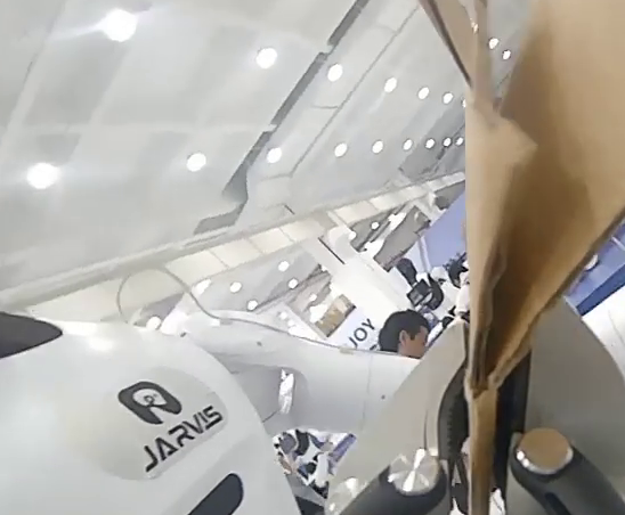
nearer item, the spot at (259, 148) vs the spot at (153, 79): The spot at (153, 79)
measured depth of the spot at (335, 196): 7.1m
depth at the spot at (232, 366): 0.5m
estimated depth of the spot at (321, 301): 6.3m
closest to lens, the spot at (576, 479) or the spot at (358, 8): The spot at (576, 479)
